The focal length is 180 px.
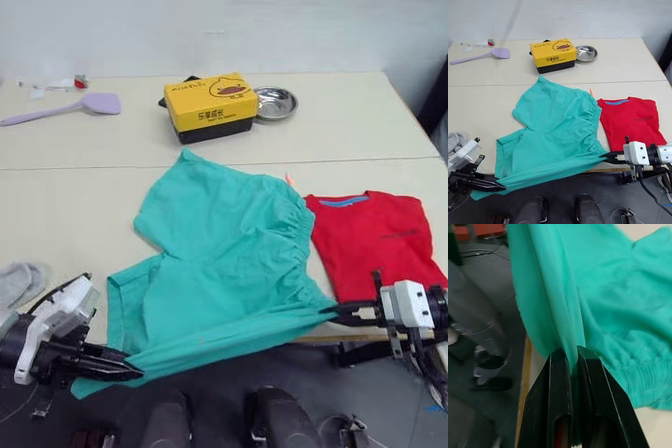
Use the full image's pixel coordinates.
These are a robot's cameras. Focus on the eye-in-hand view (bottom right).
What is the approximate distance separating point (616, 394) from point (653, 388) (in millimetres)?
73

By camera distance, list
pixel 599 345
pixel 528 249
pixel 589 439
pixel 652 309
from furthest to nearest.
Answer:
1. pixel 652 309
2. pixel 599 345
3. pixel 528 249
4. pixel 589 439

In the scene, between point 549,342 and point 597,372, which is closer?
point 597,372

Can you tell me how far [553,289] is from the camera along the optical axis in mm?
87

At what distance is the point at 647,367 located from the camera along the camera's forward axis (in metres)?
0.12

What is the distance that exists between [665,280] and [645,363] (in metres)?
0.17

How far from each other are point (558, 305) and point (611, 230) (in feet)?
0.93

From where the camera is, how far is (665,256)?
0.28 meters

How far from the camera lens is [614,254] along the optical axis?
26.3 centimetres

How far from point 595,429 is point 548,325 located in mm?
56

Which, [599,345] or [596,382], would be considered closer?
[596,382]

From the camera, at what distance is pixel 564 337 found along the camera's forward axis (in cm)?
8.4

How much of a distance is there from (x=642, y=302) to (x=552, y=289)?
0.443ft

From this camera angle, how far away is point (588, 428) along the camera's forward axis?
6.3 cm

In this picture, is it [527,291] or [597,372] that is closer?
[597,372]

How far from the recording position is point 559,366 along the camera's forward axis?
0.07m

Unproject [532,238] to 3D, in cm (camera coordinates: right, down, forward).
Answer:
(-1.4, -4.8, 9.0)

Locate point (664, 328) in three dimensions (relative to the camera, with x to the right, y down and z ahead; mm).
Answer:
(86, -6, 149)

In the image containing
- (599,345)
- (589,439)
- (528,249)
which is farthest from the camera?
(599,345)

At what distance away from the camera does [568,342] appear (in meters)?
0.08

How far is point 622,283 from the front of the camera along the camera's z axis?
0.727ft

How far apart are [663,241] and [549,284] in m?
0.33

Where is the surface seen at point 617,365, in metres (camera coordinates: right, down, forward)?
(0.038, 0.019, 0.121)
